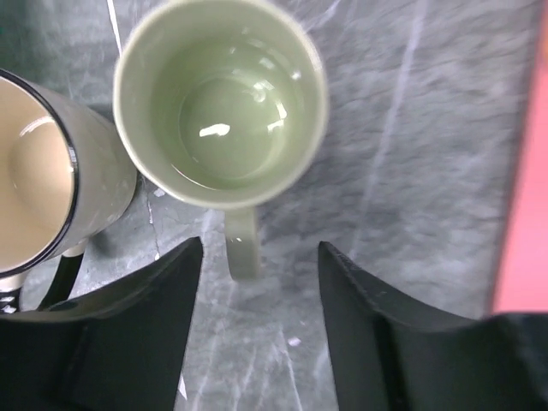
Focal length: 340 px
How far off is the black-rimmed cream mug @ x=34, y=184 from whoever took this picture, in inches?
Maybe 8.6 inches.
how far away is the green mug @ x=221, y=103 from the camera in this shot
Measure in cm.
It's about 22.0 centimetres away.
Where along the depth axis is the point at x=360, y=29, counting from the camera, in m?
I'd say 0.221 metres.
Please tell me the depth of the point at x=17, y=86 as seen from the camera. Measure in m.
Depth: 0.131 metres.
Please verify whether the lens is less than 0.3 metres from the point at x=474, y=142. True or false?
true
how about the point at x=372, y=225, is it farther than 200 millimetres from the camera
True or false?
true
